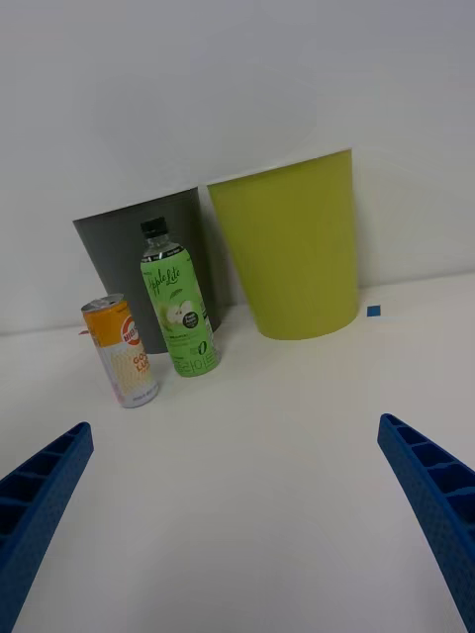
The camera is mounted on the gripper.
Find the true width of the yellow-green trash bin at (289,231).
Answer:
6.4 inches.
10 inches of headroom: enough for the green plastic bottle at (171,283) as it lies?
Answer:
Yes.
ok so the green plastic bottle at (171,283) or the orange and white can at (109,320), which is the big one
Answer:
The green plastic bottle.
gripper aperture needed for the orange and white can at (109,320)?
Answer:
2.0 inches.
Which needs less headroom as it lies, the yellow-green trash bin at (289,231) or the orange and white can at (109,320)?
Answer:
The orange and white can.
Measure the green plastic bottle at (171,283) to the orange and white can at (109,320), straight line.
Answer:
3.3 inches.
